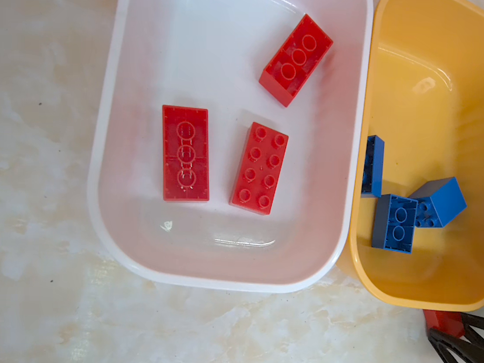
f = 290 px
**Question:** Consider two statements: the blue brick @ [393, 228] is to the right of the chunky red plastic brick @ [288, 70], and the blue brick @ [393, 228] is to the left of the chunky red plastic brick @ [288, 70]. Which statement holds, the second claim or the first claim?
**Answer:** the first claim

**Question:** After a top-bottom mirror of this image, would the blue brick @ [393, 228] sit in the left or right half?
**Answer:** right

